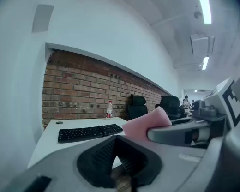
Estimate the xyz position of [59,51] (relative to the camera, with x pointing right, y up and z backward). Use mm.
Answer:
(-601, 475, -497)

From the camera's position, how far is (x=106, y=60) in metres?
0.730

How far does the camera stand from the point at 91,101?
72.9cm

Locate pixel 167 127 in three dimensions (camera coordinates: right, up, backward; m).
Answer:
(0.084, -0.054, -0.103)

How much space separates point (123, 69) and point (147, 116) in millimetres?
899

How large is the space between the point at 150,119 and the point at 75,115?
72.7 cm

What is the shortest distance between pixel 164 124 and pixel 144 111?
3.364 ft

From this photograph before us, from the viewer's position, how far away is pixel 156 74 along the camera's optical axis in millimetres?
1384

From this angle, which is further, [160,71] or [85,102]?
[160,71]

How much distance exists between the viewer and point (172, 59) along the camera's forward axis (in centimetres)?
255.1

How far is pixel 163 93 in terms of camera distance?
2.066 meters

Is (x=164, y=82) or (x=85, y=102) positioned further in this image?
(x=164, y=82)

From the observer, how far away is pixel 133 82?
1.151 m

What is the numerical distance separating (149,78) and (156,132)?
4.106 feet

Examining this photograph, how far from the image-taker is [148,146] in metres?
0.065

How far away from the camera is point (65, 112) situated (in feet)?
1.825

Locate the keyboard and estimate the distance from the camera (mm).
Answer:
(89, 132), 379 mm

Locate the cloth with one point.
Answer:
(146,122)

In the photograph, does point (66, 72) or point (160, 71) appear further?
point (160, 71)
